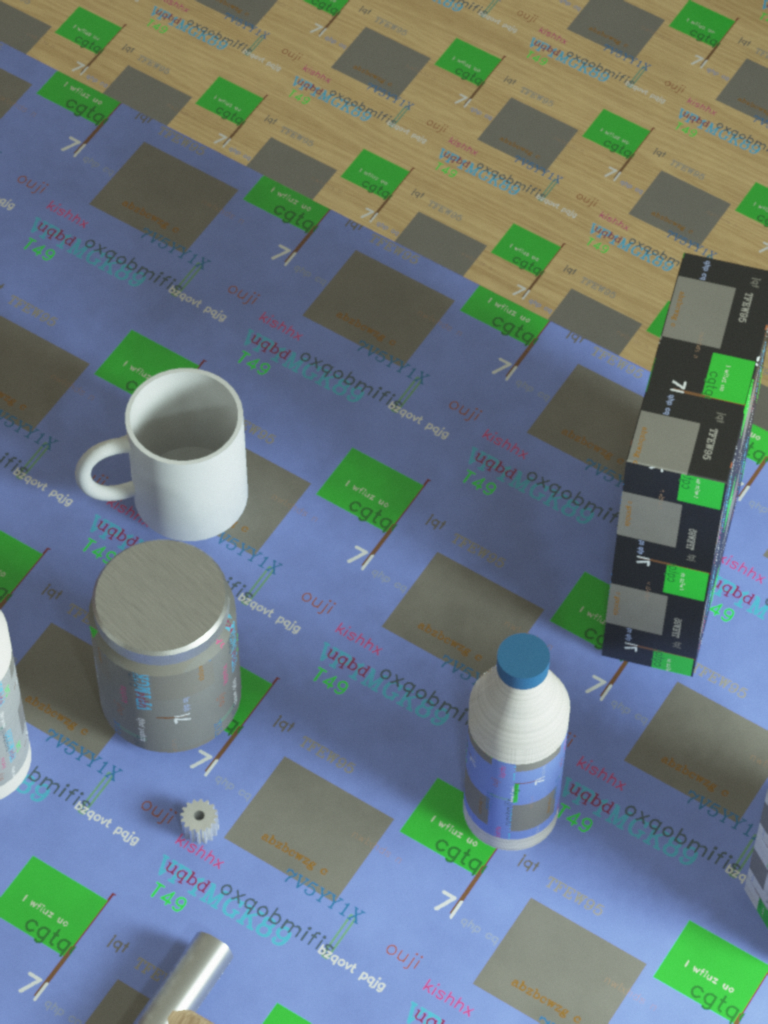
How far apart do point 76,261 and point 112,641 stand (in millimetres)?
397

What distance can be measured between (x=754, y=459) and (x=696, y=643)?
0.590ft

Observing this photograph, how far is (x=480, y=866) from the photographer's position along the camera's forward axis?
6.146 ft

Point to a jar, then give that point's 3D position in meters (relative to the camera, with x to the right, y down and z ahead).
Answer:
[165, 646], at (-0.130, 0.080, 1.817)

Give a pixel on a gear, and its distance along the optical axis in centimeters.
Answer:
(199,821), 187.0 centimeters

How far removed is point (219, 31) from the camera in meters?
3.271

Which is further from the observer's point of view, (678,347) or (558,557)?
(558,557)

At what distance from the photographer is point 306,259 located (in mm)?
2128

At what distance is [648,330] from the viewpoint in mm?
3057

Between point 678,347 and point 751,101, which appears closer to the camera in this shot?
point 678,347

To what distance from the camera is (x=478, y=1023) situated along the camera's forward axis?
1.817 meters

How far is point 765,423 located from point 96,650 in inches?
50.44

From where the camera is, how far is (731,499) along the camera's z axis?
74.84 inches

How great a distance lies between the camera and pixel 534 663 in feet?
5.696

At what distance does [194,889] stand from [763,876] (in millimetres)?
344

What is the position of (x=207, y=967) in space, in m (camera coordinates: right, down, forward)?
(-0.104, 0.269, 1.809)

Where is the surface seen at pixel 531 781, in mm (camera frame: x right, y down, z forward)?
(87, 159, 1806)

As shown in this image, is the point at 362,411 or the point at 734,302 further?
the point at 362,411

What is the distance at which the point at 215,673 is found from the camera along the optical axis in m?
1.854
